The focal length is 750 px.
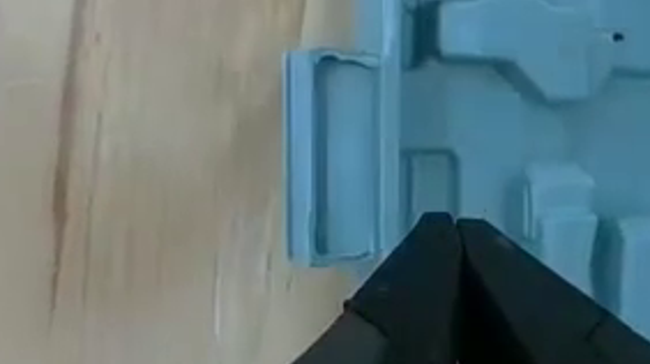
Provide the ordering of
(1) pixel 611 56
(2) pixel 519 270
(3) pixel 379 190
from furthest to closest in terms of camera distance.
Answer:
(1) pixel 611 56 → (3) pixel 379 190 → (2) pixel 519 270

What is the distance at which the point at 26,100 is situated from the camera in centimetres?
14.4

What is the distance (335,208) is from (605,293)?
0.092 meters

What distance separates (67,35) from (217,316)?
6.5 cm

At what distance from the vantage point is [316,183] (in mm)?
138

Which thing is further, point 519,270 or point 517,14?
point 517,14

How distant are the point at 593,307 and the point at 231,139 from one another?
10.0 cm

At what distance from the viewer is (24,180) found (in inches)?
5.71

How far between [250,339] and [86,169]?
5.0cm

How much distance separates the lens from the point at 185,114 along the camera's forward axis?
15.6 centimetres

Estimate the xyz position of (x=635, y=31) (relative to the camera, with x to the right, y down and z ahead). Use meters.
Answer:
(0.083, -0.040, 0.192)

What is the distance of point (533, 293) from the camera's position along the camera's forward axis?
0.078m

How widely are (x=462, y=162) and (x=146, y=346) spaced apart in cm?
7.8

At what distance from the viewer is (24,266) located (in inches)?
5.77

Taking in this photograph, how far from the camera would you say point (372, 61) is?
5.49 inches

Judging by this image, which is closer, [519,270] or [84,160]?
[519,270]

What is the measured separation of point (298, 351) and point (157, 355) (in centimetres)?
3.1

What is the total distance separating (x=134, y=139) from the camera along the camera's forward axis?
15.2cm

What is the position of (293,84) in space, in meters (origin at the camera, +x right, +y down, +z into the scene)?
(-0.005, -0.018, 0.136)

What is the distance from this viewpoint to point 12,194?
145 mm

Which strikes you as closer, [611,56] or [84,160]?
[84,160]

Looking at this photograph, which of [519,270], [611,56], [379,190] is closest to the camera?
[519,270]

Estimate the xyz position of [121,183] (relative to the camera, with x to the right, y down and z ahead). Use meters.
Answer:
(-0.040, 0.000, 0.152)
